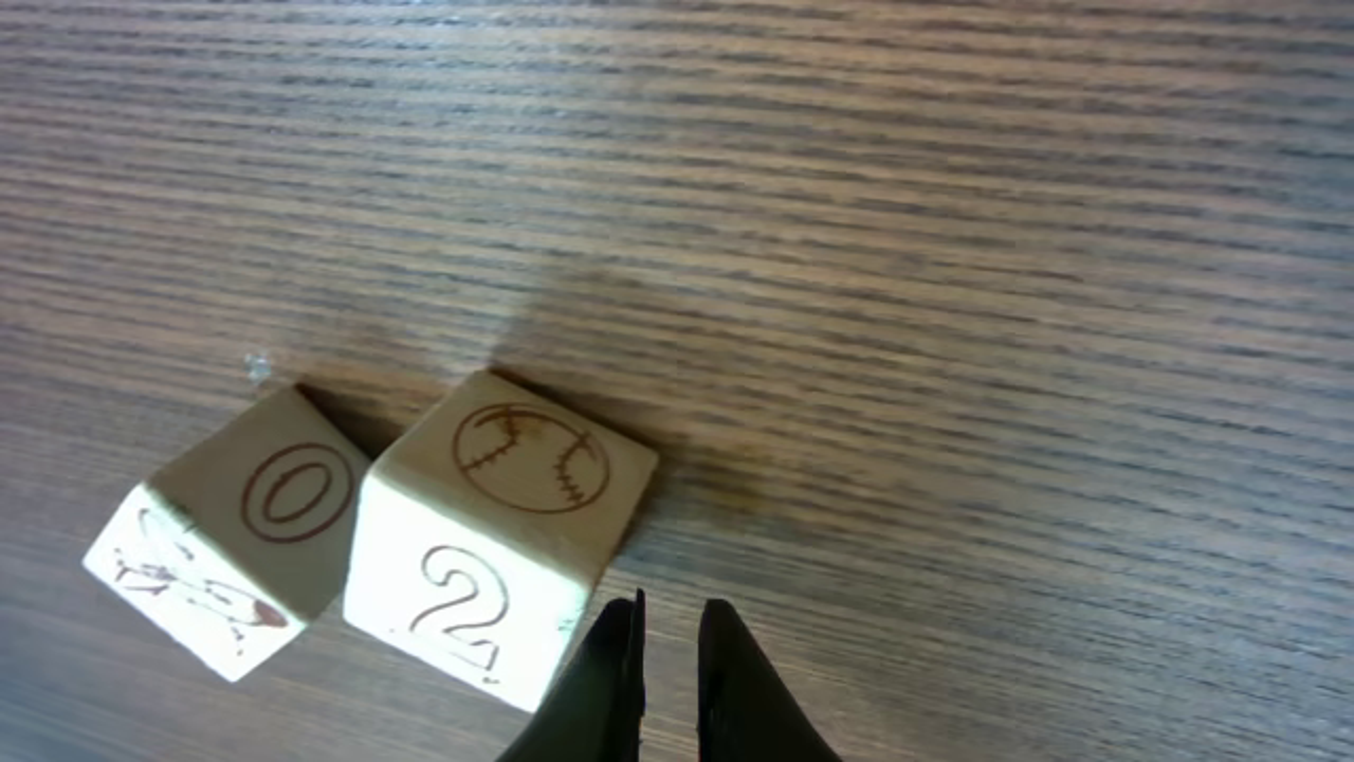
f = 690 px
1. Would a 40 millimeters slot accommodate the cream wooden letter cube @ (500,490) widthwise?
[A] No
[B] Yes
B
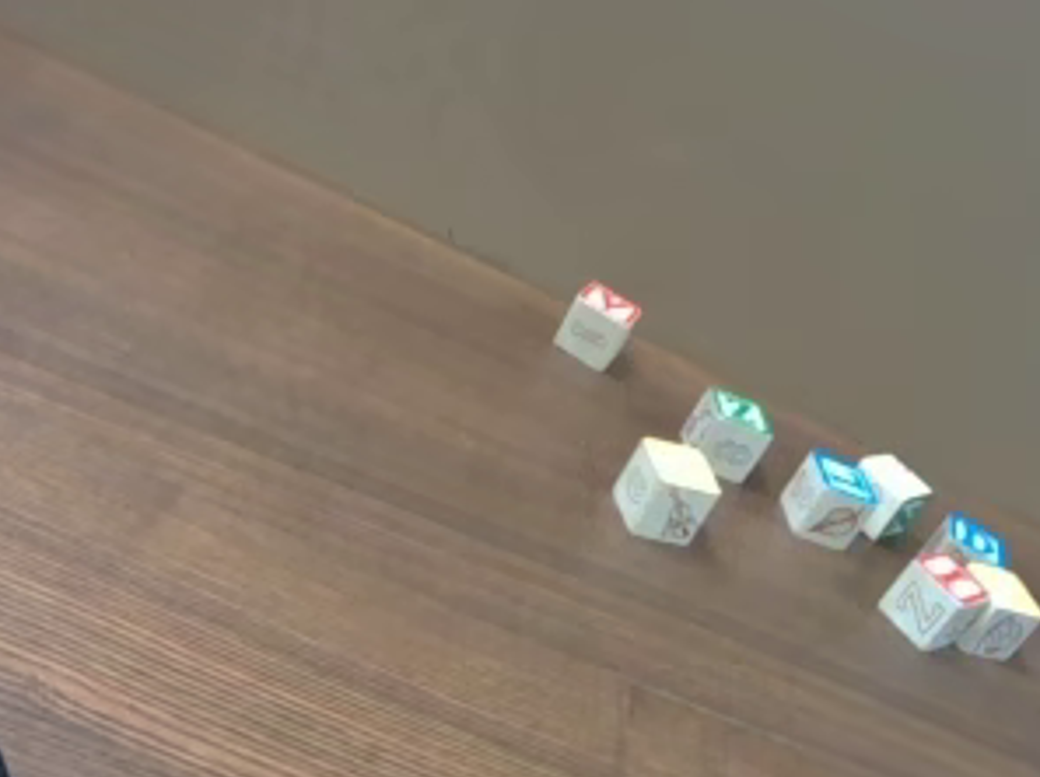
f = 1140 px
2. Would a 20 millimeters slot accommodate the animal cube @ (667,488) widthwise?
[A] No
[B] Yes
A
